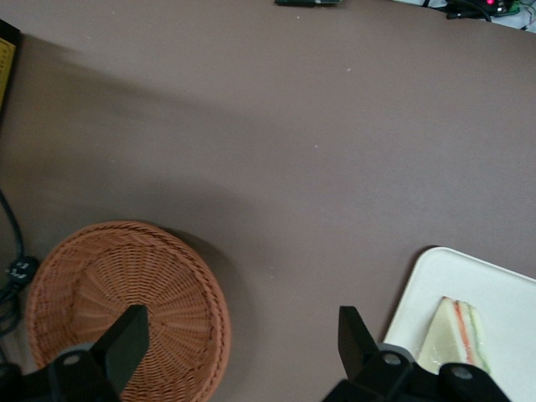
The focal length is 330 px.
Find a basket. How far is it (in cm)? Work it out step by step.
Location: (114, 265)
Edge pixels: (37, 273), (229, 349)
Apparent span = √((229 - 37)² + (349 - 273)²) = 206 px
Actual span ≈ 28.4 cm
Distance from the camera = focal length · actual span / apparent span = 330 · 28.4 / 206 = 45.5 cm
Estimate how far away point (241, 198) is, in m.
0.47
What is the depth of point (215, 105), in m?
0.47
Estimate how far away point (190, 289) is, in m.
0.47
